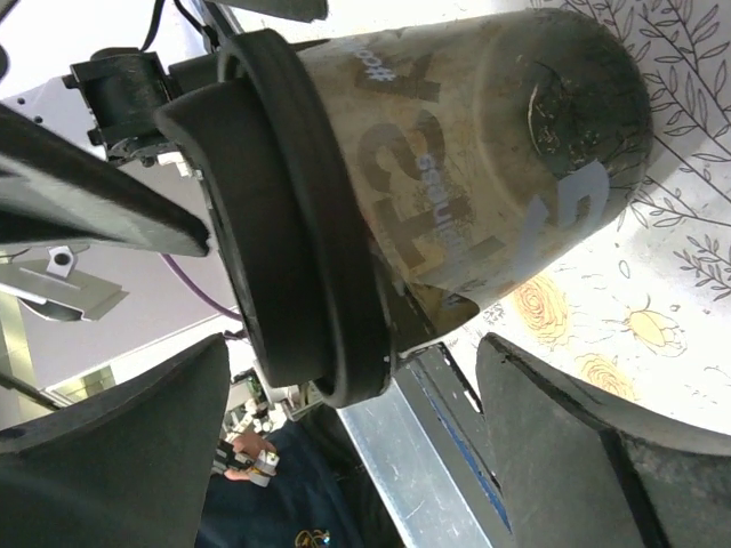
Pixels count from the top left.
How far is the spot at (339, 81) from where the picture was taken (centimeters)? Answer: 9.5 centimetres
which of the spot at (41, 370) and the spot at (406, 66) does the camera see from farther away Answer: the spot at (41, 370)
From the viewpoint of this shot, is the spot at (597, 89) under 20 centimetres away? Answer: yes
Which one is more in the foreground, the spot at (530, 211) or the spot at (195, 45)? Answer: the spot at (530, 211)
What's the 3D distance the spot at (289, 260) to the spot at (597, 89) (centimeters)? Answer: 8.6 centimetres
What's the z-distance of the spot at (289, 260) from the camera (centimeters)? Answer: 8.8 centimetres
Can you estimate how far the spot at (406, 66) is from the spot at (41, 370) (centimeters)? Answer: 234.6 centimetres
